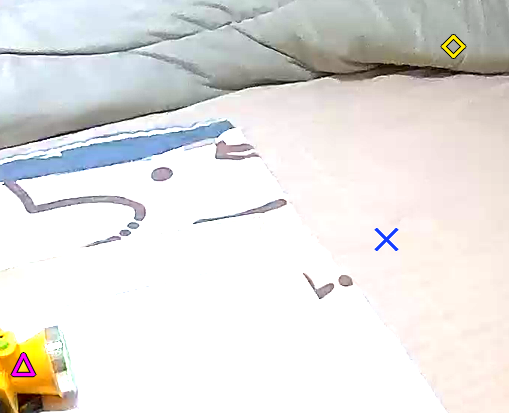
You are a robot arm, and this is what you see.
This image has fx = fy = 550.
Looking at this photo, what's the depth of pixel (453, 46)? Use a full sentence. The depth of pixel (453, 46) is 91.1 centimetres.
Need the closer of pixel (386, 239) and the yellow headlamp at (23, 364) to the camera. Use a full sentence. Between pixel (386, 239) and the yellow headlamp at (23, 364), the one closer to the camera is the yellow headlamp at (23, 364).
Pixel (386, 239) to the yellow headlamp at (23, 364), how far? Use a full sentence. Between pixel (386, 239) and the yellow headlamp at (23, 364), the distance is 36.2 centimetres.
